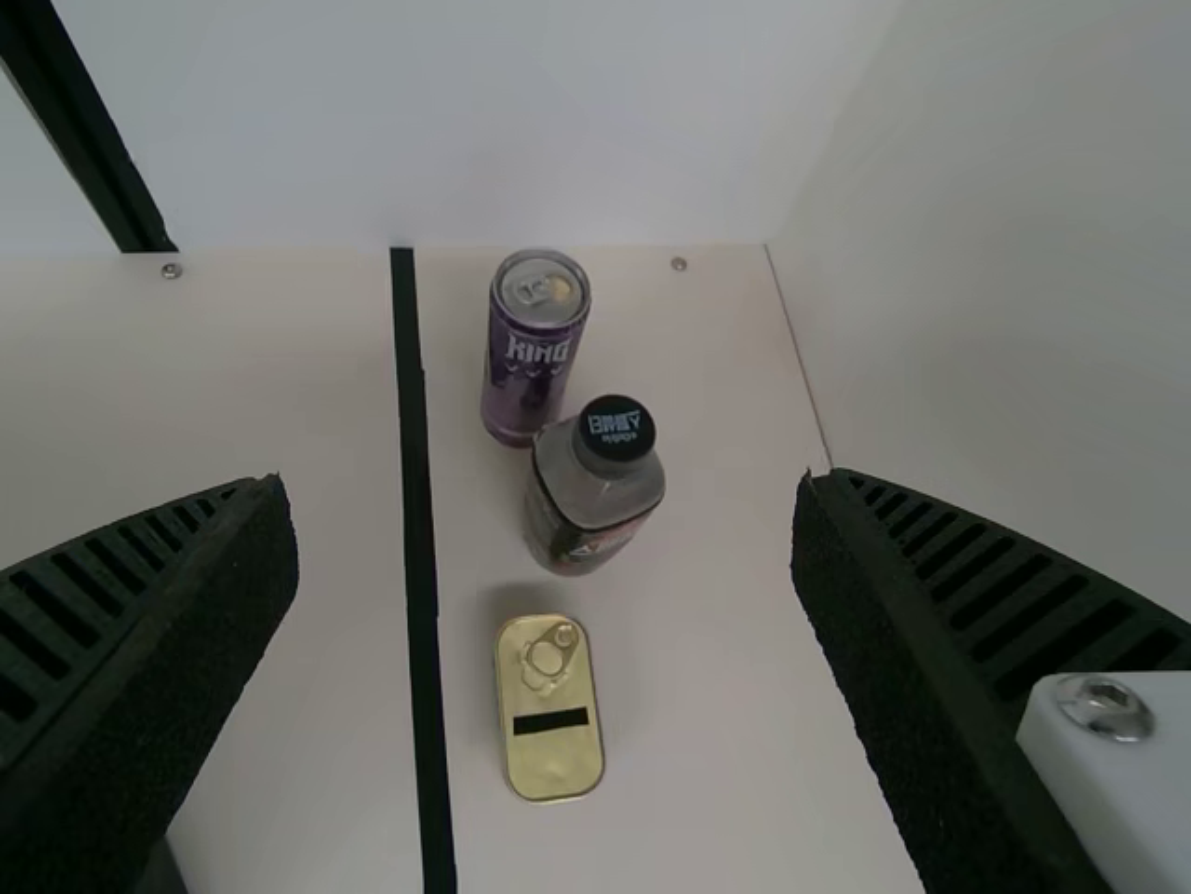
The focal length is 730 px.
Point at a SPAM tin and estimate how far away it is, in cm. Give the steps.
Location: (551, 742)
Opposite edges: (535, 616), (560, 800)
Apparent size = √((560 - 535)² + (800 - 616)²) = 186 px
Real size ≈ 10.0 cm
Depth = focal length × real size / apparent size = 730 × 10.0 / 186 = 39.2 cm
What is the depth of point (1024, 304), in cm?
38.4
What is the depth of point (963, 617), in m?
0.080
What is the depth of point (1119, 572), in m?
0.340
